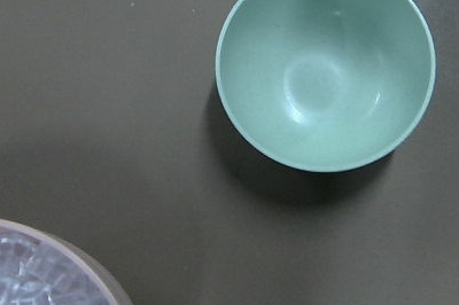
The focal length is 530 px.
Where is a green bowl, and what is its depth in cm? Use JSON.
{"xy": [325, 62], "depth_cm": 37.3}
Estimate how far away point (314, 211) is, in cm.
36.3
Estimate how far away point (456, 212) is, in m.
0.360
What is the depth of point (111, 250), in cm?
36.4
